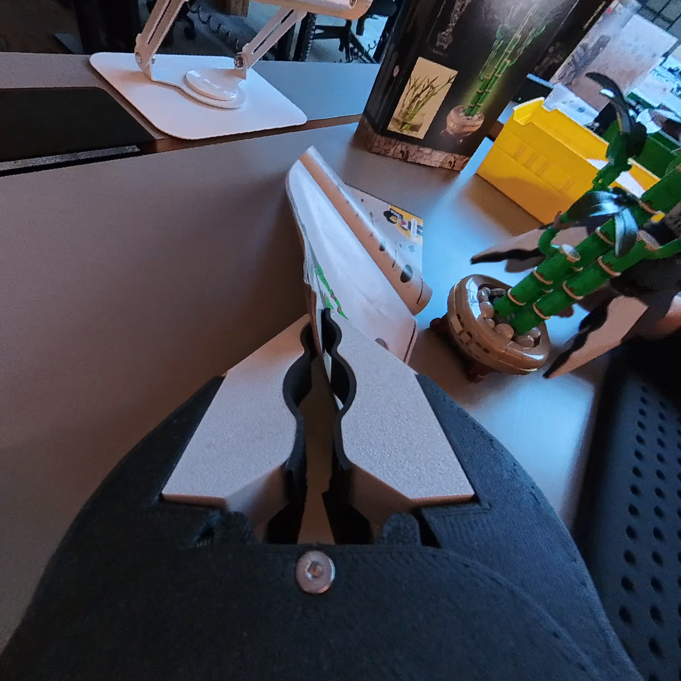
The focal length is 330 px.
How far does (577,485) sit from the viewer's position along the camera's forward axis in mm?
293

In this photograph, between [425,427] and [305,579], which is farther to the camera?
[425,427]

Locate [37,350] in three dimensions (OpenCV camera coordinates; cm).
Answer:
(-18.1, 0.6, 18.6)

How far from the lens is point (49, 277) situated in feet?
0.693

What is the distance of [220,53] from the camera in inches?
78.30

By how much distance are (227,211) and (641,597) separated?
44.1cm

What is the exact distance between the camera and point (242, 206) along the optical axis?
1.061ft

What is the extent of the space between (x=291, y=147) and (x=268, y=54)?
2395mm

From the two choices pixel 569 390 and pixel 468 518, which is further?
pixel 569 390

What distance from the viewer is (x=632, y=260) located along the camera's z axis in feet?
0.735

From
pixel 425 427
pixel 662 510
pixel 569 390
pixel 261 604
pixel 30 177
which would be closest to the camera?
pixel 261 604

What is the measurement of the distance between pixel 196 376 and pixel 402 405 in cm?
17.2

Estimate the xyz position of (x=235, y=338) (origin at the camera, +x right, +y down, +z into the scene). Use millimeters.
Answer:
(-80, -1, 241)

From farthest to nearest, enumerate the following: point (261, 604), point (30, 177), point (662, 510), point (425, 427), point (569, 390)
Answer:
point (569, 390)
point (662, 510)
point (30, 177)
point (425, 427)
point (261, 604)

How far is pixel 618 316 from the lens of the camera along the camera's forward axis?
0.954 ft

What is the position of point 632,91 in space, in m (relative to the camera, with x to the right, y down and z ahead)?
(1.079, -0.927, 1.290)

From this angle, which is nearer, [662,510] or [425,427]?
[425,427]

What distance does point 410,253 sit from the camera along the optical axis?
0.390m

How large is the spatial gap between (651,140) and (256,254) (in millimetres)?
913

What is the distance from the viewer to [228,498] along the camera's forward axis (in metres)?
0.063

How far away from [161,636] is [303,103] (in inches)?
23.97

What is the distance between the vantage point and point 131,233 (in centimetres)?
25.6

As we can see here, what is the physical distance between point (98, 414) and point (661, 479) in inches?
17.93
